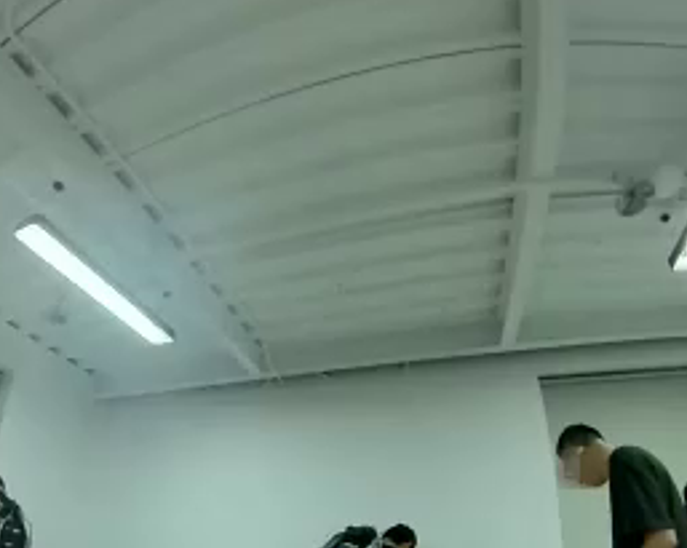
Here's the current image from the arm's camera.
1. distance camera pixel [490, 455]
2.50 m
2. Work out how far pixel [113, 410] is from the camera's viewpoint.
3.43 m
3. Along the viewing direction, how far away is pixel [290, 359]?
3.13 m
